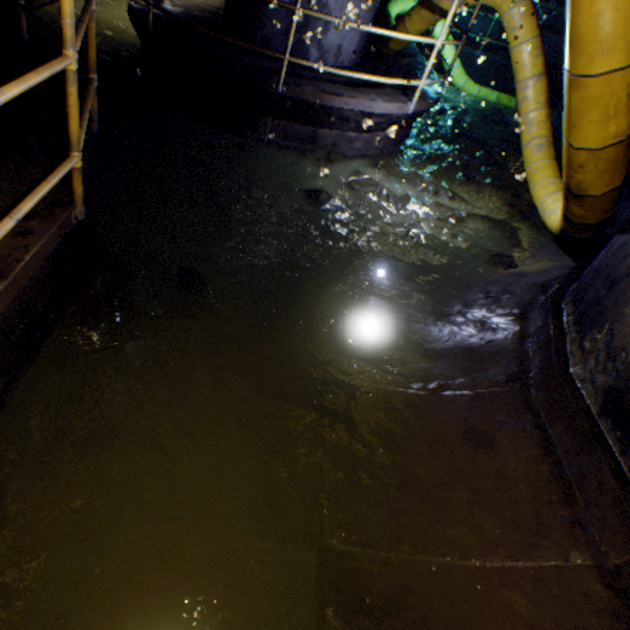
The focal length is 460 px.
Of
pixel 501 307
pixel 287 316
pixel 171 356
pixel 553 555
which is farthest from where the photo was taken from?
pixel 501 307

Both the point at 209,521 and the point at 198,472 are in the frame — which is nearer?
the point at 209,521

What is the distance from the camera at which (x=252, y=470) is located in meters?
2.65

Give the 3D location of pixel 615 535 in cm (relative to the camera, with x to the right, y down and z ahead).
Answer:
(148, 111, 239)

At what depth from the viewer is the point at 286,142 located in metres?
6.15

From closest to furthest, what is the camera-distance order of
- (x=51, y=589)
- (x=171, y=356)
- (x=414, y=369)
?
1. (x=51, y=589)
2. (x=171, y=356)
3. (x=414, y=369)

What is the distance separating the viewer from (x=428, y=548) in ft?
8.01

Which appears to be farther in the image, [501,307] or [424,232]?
[424,232]

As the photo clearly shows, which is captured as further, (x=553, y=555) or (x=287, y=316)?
(x=287, y=316)

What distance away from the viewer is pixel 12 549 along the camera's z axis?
6.29ft

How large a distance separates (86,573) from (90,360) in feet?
4.53

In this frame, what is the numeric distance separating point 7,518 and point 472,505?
98.0 inches

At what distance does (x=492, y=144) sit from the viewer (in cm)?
976

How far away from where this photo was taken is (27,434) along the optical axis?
2.24m

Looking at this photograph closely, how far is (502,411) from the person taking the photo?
10.3 ft

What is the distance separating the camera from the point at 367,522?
2.48 metres

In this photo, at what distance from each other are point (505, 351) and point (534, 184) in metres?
4.27

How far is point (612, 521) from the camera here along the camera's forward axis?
242 centimetres

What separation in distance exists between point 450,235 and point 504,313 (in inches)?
69.1

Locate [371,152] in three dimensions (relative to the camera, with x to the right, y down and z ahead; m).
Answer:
(0.76, -2.26, 6.77)

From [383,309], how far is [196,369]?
70.6 inches

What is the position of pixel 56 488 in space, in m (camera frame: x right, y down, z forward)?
(-1.37, 0.92, 2.19)

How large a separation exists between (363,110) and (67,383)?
491cm
